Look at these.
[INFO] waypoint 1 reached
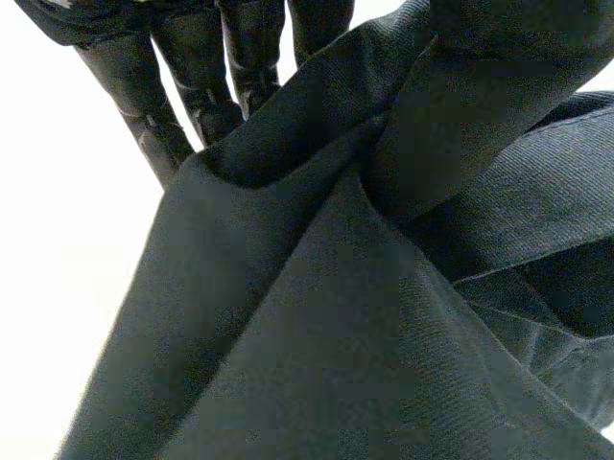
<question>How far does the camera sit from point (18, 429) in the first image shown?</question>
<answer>~467 mm</answer>
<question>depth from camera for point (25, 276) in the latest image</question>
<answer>~502 mm</answer>
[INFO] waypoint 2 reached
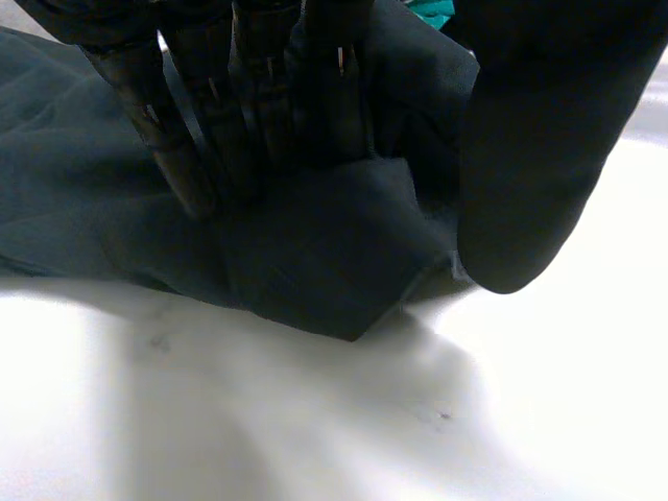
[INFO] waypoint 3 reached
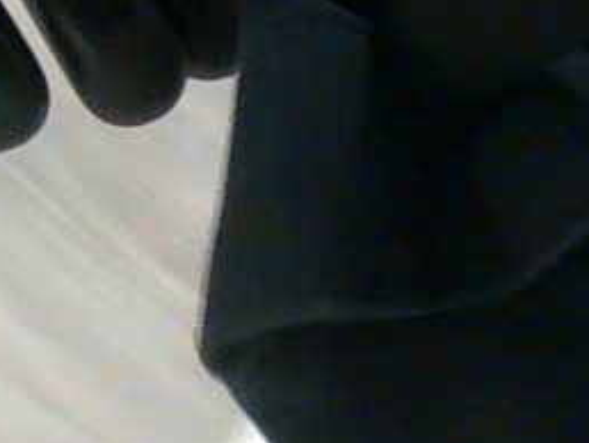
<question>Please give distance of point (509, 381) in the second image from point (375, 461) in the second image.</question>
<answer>~112 mm</answer>
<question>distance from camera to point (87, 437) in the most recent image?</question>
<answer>~604 mm</answer>
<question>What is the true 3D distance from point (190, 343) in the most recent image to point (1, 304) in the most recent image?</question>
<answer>~134 mm</answer>
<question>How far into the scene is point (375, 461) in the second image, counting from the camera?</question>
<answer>~273 mm</answer>
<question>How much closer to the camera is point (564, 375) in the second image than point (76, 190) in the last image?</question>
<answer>312 mm</answer>
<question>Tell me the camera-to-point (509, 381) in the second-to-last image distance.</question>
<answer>~295 mm</answer>
